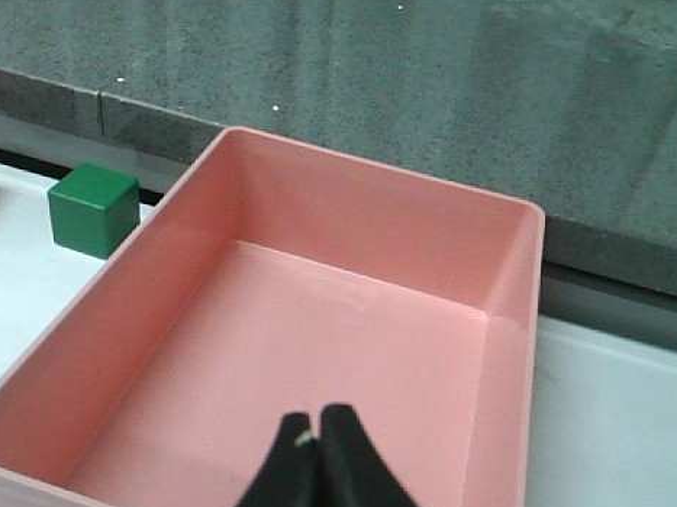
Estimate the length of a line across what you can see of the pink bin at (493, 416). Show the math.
Real span ≈ 25.2 cm
Edges: (22, 359), (531, 393)
Apparent span = √((531 - 22)² + (393 - 359)²) = 510 px
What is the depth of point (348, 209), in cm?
53.9
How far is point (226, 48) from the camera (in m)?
0.658
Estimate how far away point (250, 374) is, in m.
0.472
